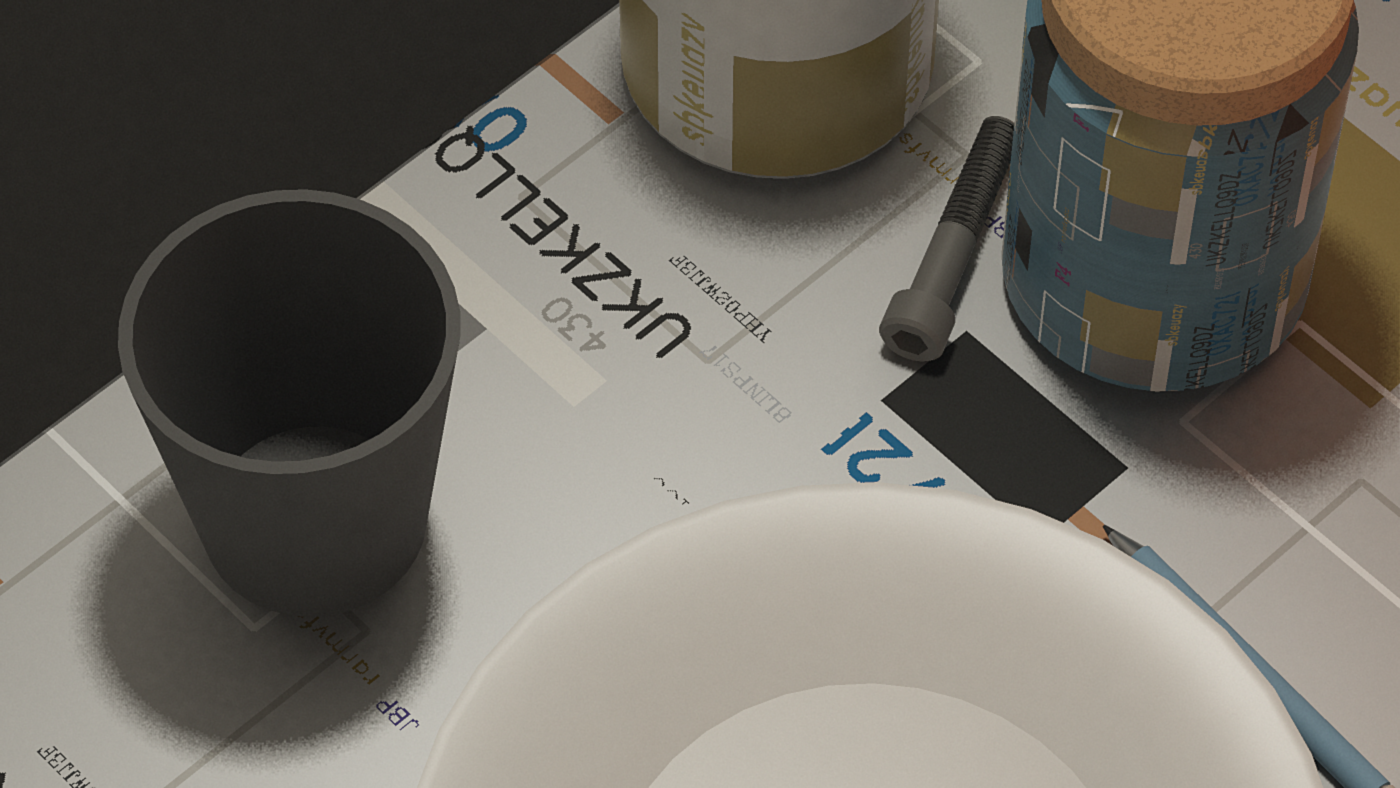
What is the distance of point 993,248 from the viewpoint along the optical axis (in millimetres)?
1051

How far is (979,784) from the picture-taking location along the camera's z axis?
0.970m

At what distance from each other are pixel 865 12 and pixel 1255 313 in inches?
4.29

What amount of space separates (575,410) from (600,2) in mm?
693

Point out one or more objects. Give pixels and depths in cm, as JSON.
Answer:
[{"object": "bolt", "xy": [949, 249], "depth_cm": 103.5}]

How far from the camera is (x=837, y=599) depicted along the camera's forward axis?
987mm

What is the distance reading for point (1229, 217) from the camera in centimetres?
96.7

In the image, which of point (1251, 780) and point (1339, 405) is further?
point (1339, 405)

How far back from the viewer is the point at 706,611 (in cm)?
98.4

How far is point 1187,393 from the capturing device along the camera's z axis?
1.029 metres

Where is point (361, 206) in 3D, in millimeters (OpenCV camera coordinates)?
(-72, -40, 964)

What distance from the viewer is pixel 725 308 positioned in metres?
1.042

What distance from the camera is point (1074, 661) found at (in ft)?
3.211

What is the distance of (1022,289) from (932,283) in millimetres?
21

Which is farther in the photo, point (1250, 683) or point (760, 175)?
point (760, 175)

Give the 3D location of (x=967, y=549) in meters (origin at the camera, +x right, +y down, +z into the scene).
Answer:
(0.058, 0.034, 0.989)

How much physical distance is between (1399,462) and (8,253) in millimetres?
635
